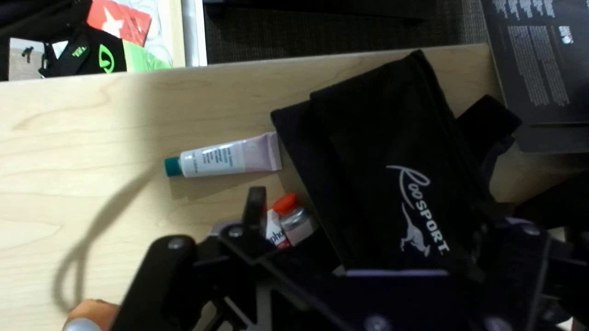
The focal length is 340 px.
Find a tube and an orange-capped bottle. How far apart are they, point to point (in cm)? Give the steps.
Tube: at (225, 156), depth ≈ 20.3 cm
Orange-capped bottle: at (296, 222), depth ≈ 20.3 cm
Gap in the image plane ≈ 5.8 cm
Depth gap = 20.3 - 20.3 = 0.0 cm
Distance = √(gap in the image plane² + depth gap²) = √(5.8² + 0.0²) = 5.8 cm
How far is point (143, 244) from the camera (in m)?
0.209
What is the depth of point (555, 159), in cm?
23.9
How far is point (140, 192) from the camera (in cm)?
20.8
